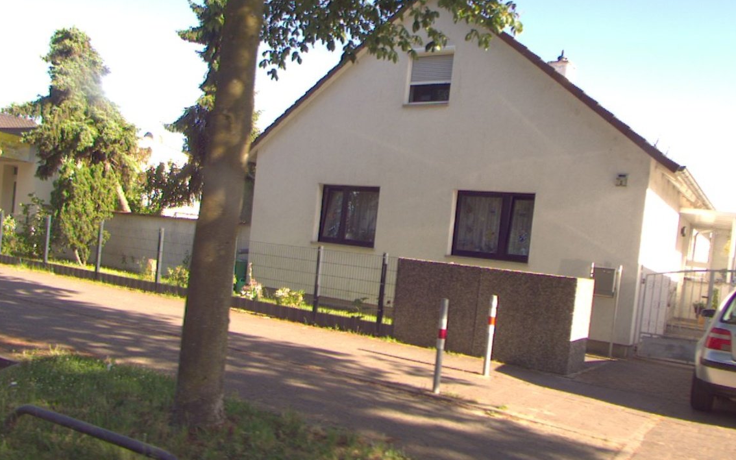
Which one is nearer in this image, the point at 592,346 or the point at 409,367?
the point at 409,367

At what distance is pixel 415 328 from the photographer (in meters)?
9.56

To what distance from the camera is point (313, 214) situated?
46.9ft

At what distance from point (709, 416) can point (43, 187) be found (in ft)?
65.6

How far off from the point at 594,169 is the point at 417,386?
19.7ft

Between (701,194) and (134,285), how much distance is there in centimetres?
1138

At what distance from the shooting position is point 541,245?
11.4 meters

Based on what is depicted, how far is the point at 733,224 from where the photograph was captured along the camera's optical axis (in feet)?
47.2

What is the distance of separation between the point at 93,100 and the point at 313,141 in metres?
8.12

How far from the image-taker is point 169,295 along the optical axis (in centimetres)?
1248

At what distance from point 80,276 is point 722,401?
1264cm

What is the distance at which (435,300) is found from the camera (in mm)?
9402

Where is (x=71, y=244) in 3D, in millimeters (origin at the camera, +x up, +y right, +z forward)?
(-398, -7745, 16879)

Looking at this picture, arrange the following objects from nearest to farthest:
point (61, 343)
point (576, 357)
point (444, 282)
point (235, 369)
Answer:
point (235, 369), point (61, 343), point (576, 357), point (444, 282)

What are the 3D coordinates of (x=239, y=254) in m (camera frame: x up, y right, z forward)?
(-0.17, -0.91, 4.57)

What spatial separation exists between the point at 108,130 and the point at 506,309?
13.0 meters

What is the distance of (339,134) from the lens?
14039 millimetres

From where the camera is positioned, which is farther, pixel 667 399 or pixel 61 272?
pixel 61 272

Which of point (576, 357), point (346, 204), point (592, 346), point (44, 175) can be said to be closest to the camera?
point (576, 357)

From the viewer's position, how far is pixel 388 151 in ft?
43.7

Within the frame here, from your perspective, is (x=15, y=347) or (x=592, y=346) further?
(x=592, y=346)

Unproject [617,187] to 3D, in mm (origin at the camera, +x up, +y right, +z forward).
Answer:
(676, 4203, 10762)

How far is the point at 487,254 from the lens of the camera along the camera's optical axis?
39.9 ft
